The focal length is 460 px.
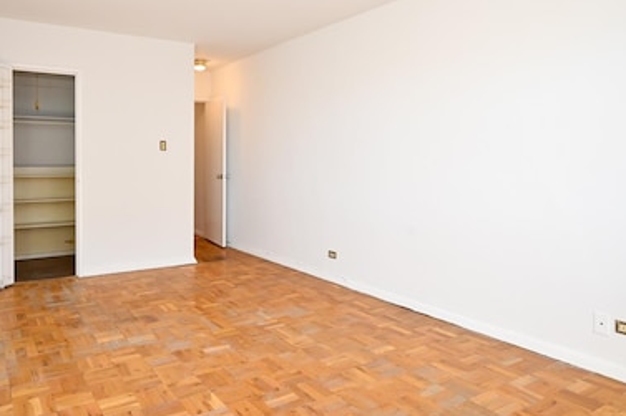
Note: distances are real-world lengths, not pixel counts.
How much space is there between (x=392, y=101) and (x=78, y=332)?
10.1 ft

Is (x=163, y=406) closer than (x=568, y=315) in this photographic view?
Yes

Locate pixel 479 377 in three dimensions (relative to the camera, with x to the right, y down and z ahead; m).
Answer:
(0.89, 0.93, 2.87)

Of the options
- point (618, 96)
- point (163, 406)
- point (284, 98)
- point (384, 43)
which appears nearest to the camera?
point (163, 406)

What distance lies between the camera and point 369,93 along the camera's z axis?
168 inches

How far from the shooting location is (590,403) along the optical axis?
269 cm

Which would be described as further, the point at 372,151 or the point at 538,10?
the point at 372,151

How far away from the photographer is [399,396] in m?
2.57

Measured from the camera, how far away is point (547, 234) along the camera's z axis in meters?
3.21

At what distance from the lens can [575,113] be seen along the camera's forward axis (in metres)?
3.00

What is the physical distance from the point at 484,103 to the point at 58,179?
4840 millimetres

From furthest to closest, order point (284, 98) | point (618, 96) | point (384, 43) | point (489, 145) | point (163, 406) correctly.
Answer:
1. point (284, 98)
2. point (384, 43)
3. point (489, 145)
4. point (618, 96)
5. point (163, 406)

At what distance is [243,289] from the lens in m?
4.33

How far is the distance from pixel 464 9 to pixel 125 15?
9.38 ft

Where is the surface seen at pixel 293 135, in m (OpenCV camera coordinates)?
(-0.25, -0.84, 5.18)

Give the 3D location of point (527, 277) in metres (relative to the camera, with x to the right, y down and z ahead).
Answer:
(1.35, 0.43, 3.32)

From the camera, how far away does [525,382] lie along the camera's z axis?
2.86m

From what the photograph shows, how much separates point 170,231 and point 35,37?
2.46 metres

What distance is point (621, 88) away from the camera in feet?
9.27

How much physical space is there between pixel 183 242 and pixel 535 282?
3.47 meters

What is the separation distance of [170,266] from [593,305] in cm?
378

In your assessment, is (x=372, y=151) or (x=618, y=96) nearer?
(x=618, y=96)

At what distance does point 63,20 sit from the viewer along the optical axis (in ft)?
13.0
